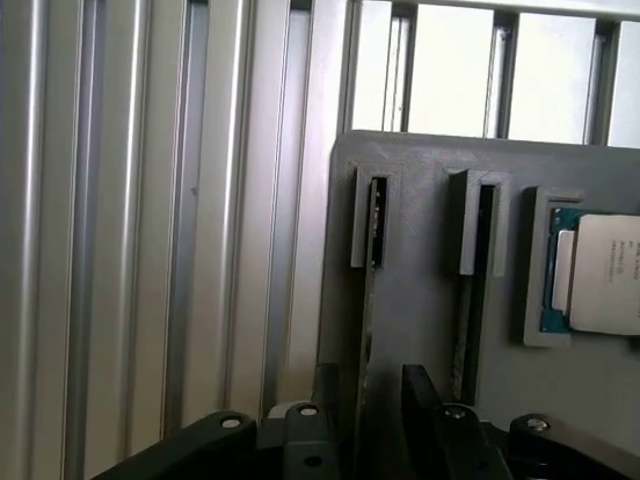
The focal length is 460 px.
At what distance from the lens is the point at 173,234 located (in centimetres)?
18.6

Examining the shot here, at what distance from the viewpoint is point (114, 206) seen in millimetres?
186

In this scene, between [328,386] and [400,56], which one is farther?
[400,56]

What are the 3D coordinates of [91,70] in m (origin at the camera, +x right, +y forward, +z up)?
(-0.092, 0.186, 0.068)

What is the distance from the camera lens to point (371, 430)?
17.7 centimetres

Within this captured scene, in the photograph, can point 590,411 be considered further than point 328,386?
Yes

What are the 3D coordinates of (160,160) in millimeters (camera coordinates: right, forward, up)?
(-64, 185, 32)

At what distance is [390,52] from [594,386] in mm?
153

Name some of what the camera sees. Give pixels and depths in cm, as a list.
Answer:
- ram (365, 311): 15.7 cm
- grey holder (417, 184): 17.3 cm
- processor chip (625, 271): 15.7 cm

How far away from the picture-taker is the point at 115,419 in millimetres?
188

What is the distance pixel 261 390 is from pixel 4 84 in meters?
0.161

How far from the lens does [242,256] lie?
185 mm

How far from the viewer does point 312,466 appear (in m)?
0.086

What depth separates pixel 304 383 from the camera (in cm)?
18.4

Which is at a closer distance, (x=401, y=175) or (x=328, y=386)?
(x=328, y=386)

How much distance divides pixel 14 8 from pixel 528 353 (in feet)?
0.797

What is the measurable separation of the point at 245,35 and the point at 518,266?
140 millimetres

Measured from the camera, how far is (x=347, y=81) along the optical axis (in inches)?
7.16
